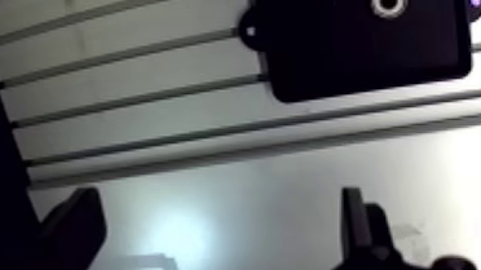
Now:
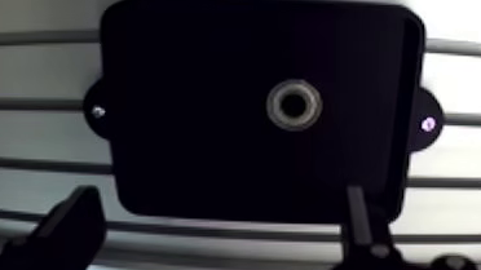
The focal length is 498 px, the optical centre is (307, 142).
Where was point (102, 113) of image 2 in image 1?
[254, 31]
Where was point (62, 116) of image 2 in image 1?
[219, 43]
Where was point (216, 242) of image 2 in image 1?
[345, 121]
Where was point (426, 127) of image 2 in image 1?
[474, 3]
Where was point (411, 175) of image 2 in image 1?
[474, 41]
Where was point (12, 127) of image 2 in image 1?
[175, 62]
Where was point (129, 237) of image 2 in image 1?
[277, 132]
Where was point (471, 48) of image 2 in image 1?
out of view
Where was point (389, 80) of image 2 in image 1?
out of view
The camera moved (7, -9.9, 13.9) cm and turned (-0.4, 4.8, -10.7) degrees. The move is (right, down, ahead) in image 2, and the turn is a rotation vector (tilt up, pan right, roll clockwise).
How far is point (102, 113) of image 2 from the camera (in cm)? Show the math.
Match in image 1: (254, 31)
Lens distortion: too large to triangulate
Depth by eye: about 31.6 cm
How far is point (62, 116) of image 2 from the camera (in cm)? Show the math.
Match in image 1: (219, 43)
Lens distortion: too large to triangulate
Depth by eye: about 32.7 cm
